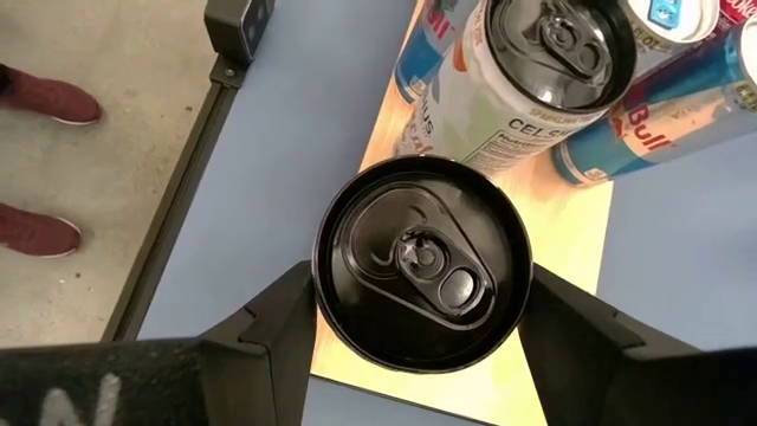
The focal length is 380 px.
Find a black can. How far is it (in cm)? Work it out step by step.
Pixel: (421, 256)
Edge pixels: (315, 246), (528, 282)
Span in pixels = sqrt((528 - 315)^2 + (282 - 246)^2) = 216 px
Actual span ≈ 5.4 cm
Distance from the camera = focal length * actual span / span in pixels = 380 * 5.4 / 216 = 9.5 cm
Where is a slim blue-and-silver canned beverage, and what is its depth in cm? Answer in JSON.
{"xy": [687, 110], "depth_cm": 19.4}
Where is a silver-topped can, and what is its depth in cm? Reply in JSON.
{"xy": [535, 75], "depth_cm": 11.9}
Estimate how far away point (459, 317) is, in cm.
9.2
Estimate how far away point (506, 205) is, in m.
0.097
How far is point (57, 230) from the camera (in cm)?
83.0
